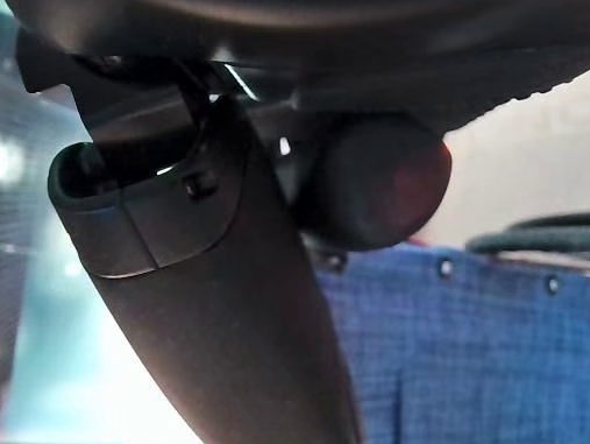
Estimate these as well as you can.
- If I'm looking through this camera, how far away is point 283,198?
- 6.7 centimeters
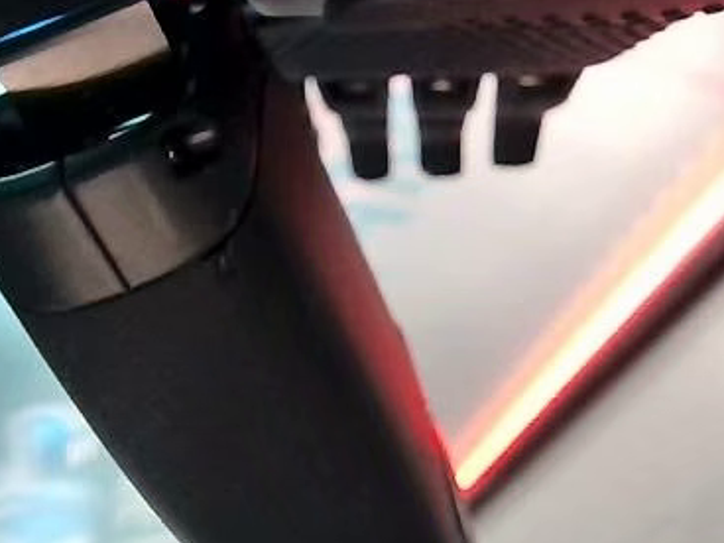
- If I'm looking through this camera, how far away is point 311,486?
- 7.5 centimeters
